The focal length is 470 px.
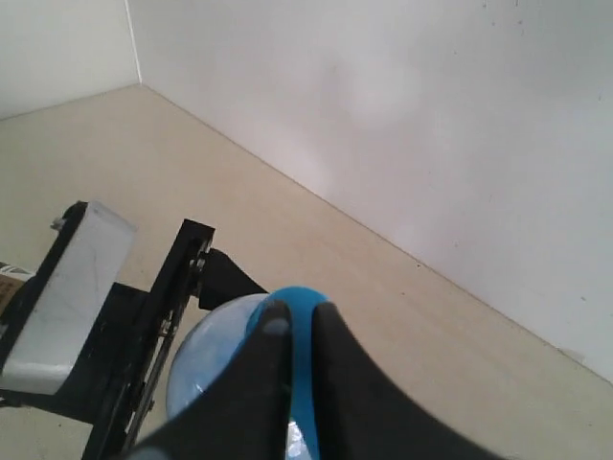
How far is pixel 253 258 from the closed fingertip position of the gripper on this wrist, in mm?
418

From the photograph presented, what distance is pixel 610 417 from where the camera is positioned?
1.279ft

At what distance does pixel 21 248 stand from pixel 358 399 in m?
0.562

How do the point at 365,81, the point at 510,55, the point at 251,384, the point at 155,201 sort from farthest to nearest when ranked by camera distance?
the point at 155,201 > the point at 365,81 > the point at 510,55 > the point at 251,384

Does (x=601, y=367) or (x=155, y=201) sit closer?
(x=601, y=367)

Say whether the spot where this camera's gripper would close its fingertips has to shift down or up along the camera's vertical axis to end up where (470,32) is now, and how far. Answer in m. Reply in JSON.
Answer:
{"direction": "up", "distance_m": 0.171}

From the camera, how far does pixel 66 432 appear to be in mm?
365

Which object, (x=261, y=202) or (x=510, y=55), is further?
(x=261, y=202)

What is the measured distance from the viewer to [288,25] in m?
0.534

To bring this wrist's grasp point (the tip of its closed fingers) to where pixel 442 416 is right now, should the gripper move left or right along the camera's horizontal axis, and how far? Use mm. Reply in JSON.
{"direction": "right", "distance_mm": 112}

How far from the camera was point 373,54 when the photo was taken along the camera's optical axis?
0.459m

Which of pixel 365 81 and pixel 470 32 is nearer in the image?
pixel 470 32

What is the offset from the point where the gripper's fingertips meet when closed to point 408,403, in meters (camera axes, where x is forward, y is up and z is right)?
(-0.050, 0.003, 0.016)

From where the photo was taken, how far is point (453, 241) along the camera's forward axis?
0.482 meters

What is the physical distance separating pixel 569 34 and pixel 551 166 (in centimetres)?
9.9

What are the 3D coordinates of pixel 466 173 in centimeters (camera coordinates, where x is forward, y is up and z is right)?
(43.2, 3.2, 14.8)

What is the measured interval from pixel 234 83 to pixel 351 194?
24.6cm

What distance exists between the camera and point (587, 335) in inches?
16.33

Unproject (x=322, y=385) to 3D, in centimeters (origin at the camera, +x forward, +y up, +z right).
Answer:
(8.0, -3.0, 0.3)

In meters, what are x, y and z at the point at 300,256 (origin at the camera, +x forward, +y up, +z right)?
(0.539, -0.054, -0.006)

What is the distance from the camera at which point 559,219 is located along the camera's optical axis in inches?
15.13

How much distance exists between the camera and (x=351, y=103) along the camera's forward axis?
510mm

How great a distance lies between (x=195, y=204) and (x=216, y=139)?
184 mm

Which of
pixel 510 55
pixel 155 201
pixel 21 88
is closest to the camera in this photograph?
pixel 510 55

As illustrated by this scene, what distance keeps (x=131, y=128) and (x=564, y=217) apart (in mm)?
650

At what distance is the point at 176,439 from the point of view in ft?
0.206

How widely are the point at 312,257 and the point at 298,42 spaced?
9.59 inches
